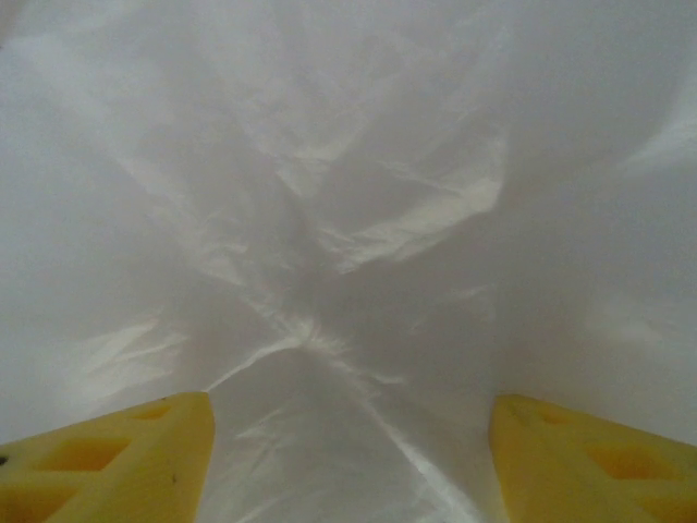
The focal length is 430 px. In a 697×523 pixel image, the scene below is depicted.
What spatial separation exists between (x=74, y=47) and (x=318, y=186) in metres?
0.067

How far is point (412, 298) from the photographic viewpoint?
0.092 m

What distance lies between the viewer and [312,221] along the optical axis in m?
0.095

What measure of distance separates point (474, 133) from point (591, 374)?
0.054 meters

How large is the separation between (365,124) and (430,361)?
2.06 inches

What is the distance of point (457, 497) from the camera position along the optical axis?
94mm

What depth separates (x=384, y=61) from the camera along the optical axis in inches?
3.45

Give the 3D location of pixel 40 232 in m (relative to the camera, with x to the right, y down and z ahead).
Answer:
(-0.076, -0.007, 0.106)

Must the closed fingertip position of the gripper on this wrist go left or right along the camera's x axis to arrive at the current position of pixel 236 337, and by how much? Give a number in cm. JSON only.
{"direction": "left", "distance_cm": 2.7}

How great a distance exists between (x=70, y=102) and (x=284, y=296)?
0.069 m

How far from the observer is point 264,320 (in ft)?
0.325

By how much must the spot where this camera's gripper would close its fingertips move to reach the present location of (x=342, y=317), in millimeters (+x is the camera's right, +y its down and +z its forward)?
(-2, -21, 2)

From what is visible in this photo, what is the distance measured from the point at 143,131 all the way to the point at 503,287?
0.288ft

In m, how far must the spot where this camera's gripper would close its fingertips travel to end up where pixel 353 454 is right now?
0.012

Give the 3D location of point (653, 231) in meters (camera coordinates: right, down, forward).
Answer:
(0.059, -0.006, 0.082)

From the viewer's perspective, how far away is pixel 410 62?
87 mm

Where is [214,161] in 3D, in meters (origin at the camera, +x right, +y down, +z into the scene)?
(-0.030, -0.023, 0.097)

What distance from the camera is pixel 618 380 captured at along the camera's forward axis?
8.5 centimetres

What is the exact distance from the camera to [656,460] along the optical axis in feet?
0.216

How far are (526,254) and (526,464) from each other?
0.131ft

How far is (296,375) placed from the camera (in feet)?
0.325
